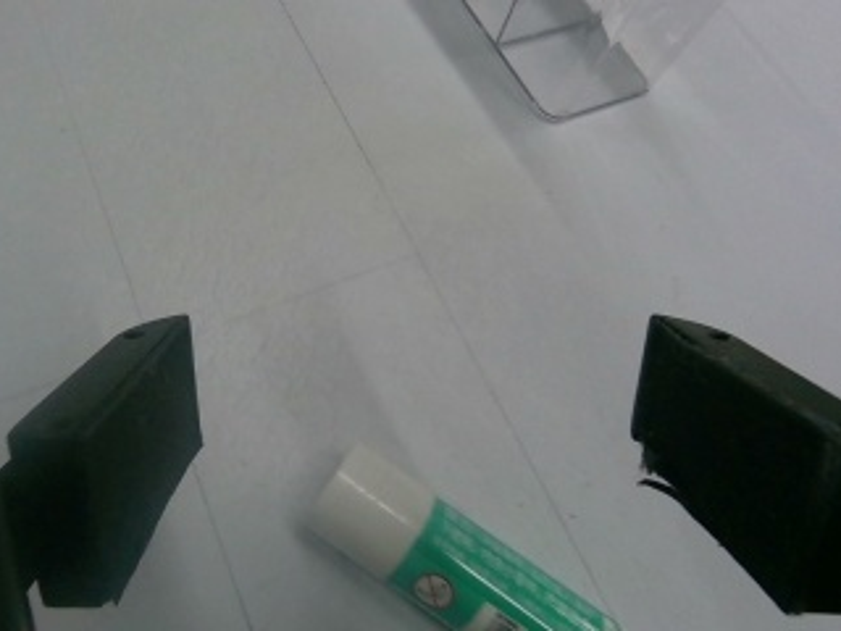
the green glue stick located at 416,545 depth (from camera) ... 14 cm
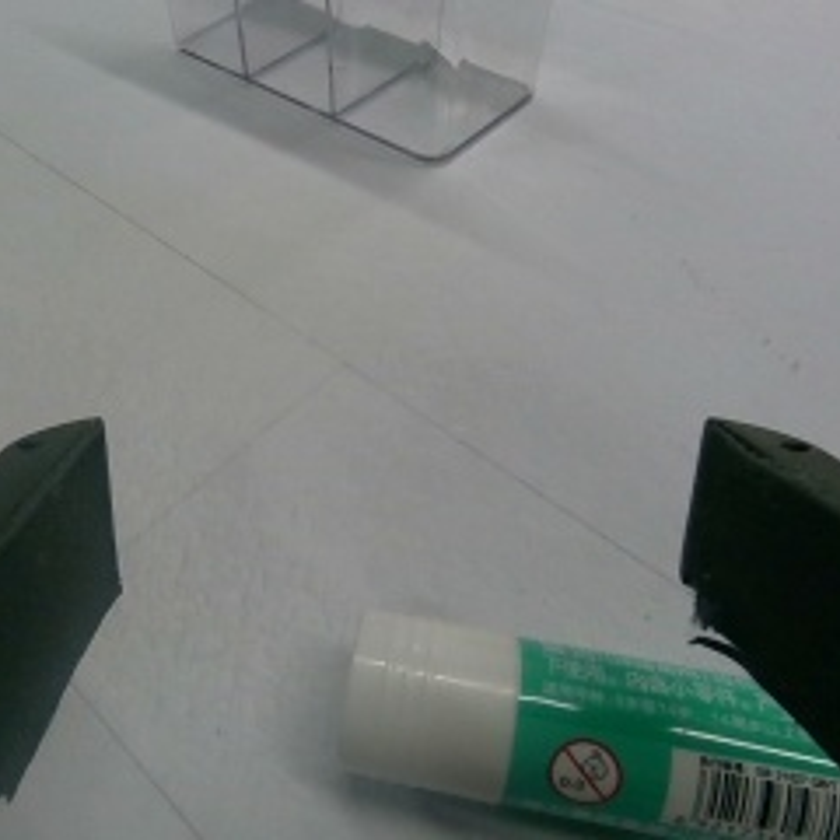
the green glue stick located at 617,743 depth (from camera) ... 11 cm
